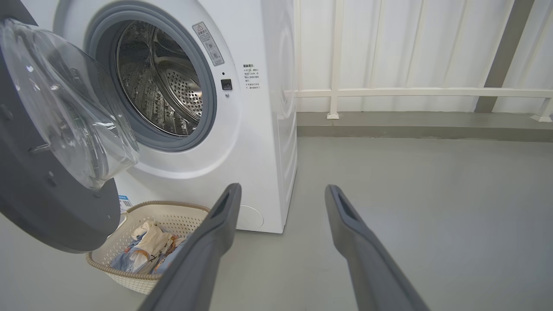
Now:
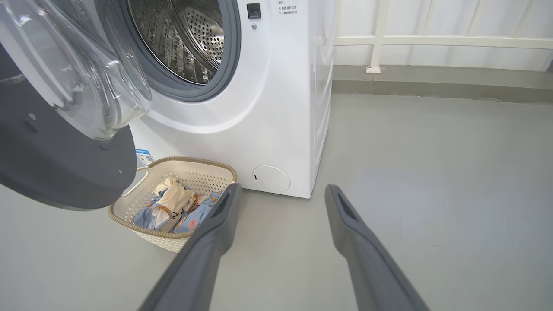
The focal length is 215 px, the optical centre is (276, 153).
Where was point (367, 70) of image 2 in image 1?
[327, 116]
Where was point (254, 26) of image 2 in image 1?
[227, 95]
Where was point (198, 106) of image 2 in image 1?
[179, 154]
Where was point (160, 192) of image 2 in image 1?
[139, 236]
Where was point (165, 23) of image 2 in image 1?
[148, 81]
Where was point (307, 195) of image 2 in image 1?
[280, 230]
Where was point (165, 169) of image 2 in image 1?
[143, 214]
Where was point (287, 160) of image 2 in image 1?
[258, 199]
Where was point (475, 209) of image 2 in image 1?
[421, 233]
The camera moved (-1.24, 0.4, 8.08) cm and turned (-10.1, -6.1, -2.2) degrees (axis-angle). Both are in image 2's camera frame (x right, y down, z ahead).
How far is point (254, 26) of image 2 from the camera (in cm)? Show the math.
In image 1: (227, 95)
Lens distortion: small
With the camera's turn undone = (227, 95) rotated by (10.1, 6.1, 2.2) degrees = (251, 52)
Shift in y = 52 - 26 = 26 px
Pixels from centre = 52 - 153 = -101 px
Depth = (focal length · move down - pixels from centre · move ahead) / shift = (215 · 0.4 - (-101) · 8.08) / 26 = (86 - (-816.08)) / 26 = 902.08 / 26 = 34.7 cm
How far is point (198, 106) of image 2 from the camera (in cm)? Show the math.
In image 1: (179, 154)
Lens distortion: small
With the camera's turn undone = (179, 154) rotated by (10.1, 6.1, 2.2) degrees = (205, 113)
Shift in x = 205 - 198 = 7 px, too small to triangulate
Depth by eye ≈ 50.0 cm
